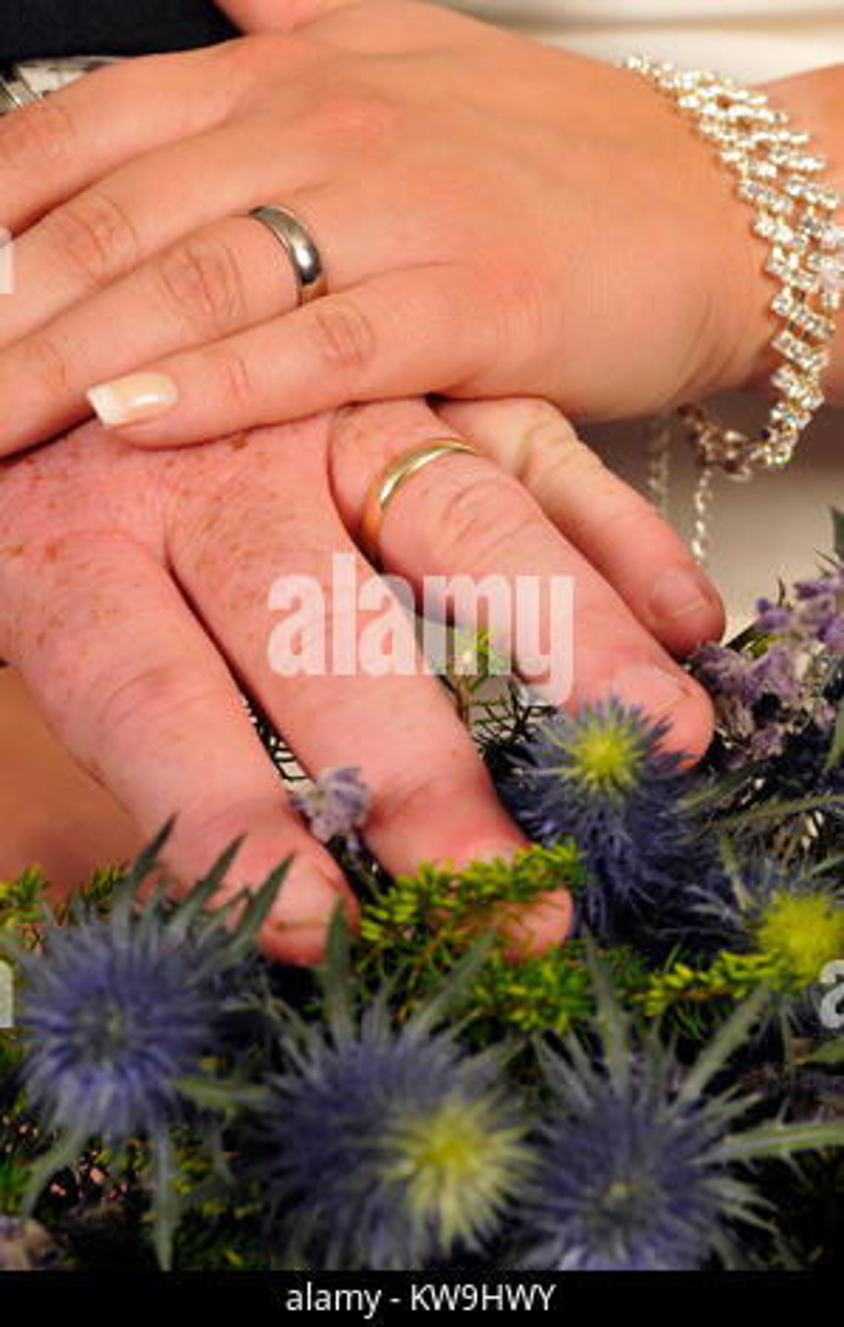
Operator: is pixel x=738, y=108 nearer to camera compared to the gold wedding ring at x=396, y=481
True or false?
Robot: false
Operator: Where along the depth axis is the silver wedding ring at x=297, y=249, counting from the camera? Answer in centimeters. Leave out the unit.
Robot: 32.0
Operator: Please estimate how far the silver wedding ring at x=297, y=249 lies from the gold wedding ring at x=396, y=481. Answer in centimeters. Leave out the unit.
Robot: 4.5
Operator: Can you tell how far pixel x=580, y=343 is from the camera? Answer in centimeters. Leave out the unit.
Robot: 34.1
Operator: What's the camera's distance to pixel x=455, y=153? Answer in centimeters. Leave out the unit.
Robot: 34.0
